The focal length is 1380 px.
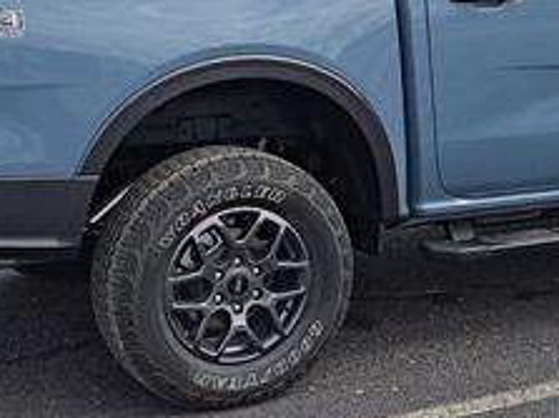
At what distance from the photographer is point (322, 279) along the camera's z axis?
4186 mm

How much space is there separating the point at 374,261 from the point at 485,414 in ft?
5.47

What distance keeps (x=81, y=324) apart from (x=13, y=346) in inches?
11.9

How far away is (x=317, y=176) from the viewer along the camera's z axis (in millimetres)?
4599

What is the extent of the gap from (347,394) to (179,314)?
609 millimetres

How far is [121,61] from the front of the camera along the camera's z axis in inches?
150

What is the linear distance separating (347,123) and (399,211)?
328 millimetres

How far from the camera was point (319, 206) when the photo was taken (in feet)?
13.5

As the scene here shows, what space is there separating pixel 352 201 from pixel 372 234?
0.13 metres

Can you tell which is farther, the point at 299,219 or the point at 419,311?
the point at 419,311

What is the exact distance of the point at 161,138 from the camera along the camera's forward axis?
4239mm

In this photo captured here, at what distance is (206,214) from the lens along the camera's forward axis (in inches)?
157

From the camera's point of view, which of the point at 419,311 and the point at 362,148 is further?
the point at 419,311

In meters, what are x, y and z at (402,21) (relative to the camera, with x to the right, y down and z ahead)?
(0.37, -0.57, 4.15)

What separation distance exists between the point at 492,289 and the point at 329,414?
1365 millimetres

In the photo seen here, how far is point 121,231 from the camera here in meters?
3.94

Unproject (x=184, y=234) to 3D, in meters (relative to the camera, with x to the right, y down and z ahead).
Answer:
(-0.27, 0.07, 3.97)

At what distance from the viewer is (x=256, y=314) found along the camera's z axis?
13.7ft

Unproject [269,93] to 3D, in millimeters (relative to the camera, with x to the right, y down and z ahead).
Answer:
(-30, -354, 4247)

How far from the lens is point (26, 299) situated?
5323mm
